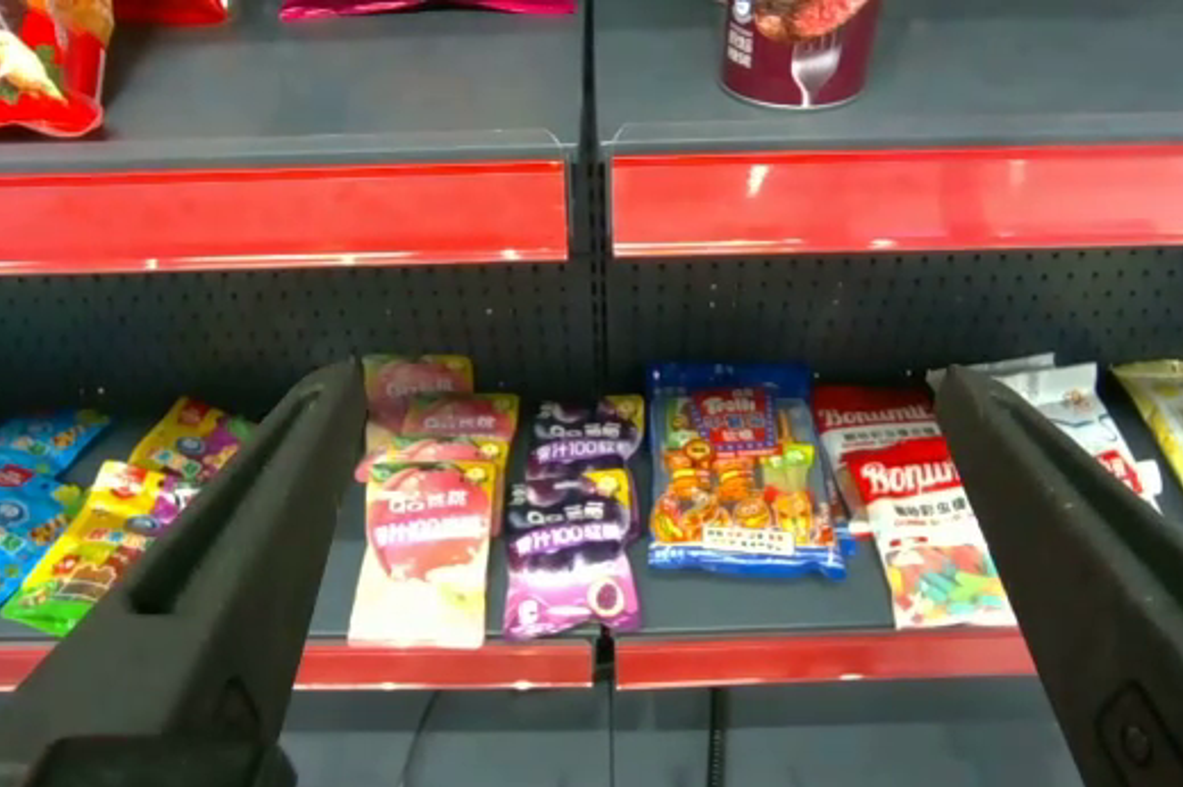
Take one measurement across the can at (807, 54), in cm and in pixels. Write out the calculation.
Physical span ≈ 6.2 cm
Opposite edges: (722, 54), (867, 54)
Apparent span = 867 − 722 = 145 px
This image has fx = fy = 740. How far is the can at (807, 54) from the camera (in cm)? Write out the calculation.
Depth = focal length × physical span ÷ apparent span = 740 × 6.2 ÷ 145 = 31.6 cm
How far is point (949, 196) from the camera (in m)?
0.301
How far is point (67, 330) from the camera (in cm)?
72.7
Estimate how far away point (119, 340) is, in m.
0.736
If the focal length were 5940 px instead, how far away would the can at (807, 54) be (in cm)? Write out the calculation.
Depth = focal length × physical span ÷ apparent span = 5940 × 6.2 ÷ 145 = 254.0 cm
